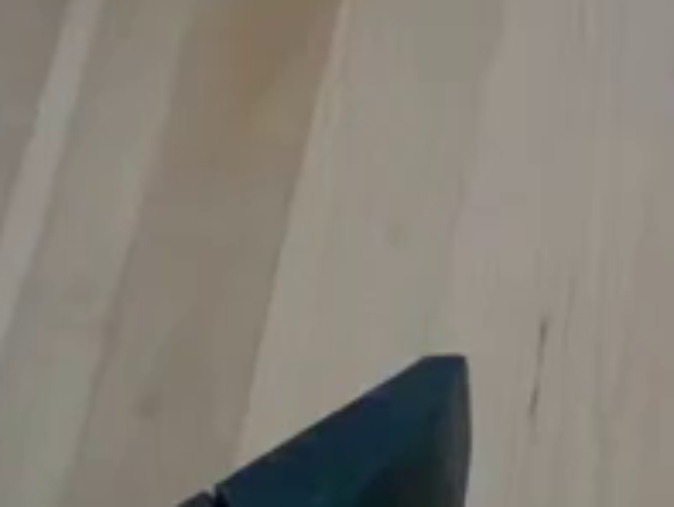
| nearer the camera, the surface at (378, 491) or the surface at (579, 313) | surface at (378, 491) |
| less depth (the surface at (378, 450) vs the surface at (203, 340)) | surface at (378, 450) |
| the surface at (644, 423) camera range (cm) | 23 |
| distance between the surface at (583, 354) and the surface at (203, 340) (cm) | 10 |
| the surface at (213, 53) depth from viewpoint (cm) | 32 |
| the surface at (583, 354) camera range (cm) | 25 |
